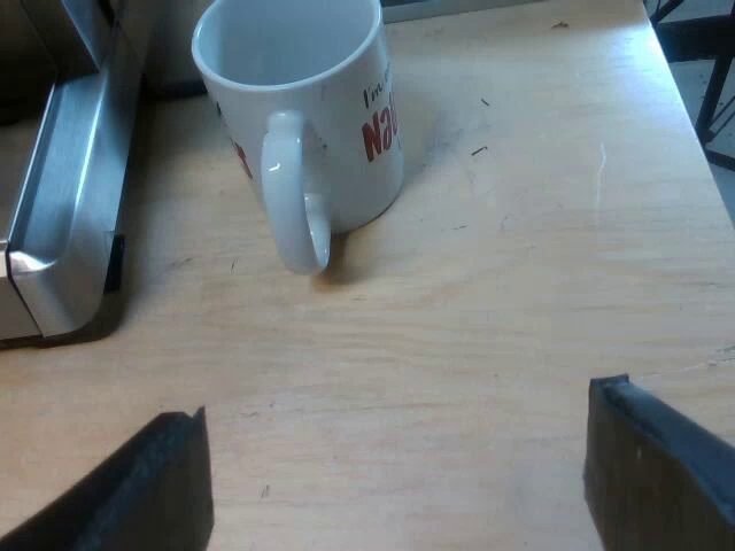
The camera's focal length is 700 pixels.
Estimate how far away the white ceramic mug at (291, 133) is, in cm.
31.9
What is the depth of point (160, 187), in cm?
38.8
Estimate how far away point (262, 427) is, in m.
0.30
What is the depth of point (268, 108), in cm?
28.1
